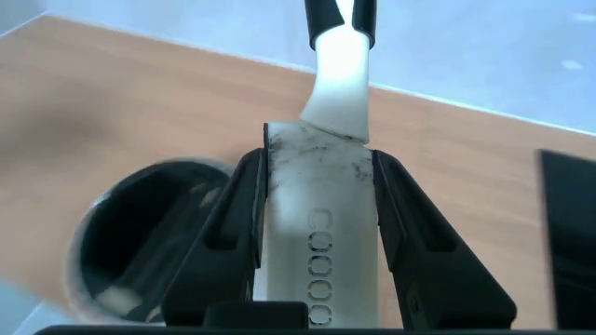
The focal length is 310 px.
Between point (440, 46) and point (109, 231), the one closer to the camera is point (109, 231).
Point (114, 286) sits 0.233 meters from the camera.
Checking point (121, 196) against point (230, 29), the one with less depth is point (121, 196).
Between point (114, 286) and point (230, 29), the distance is 0.610 meters.
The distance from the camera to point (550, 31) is 0.461 meters.
